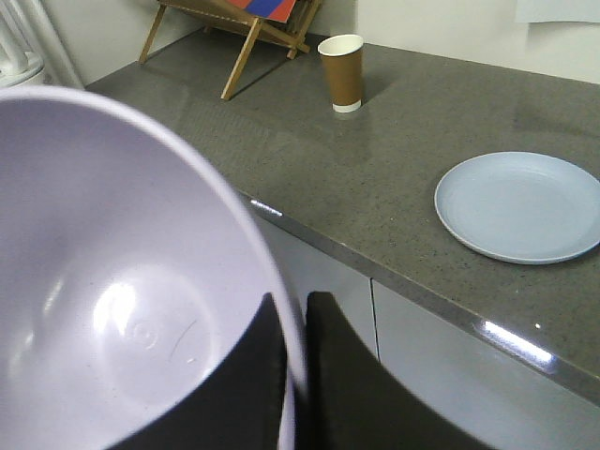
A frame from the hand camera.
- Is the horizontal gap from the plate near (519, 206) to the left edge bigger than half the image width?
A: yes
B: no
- A
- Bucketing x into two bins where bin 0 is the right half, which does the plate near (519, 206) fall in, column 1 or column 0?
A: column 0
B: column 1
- A
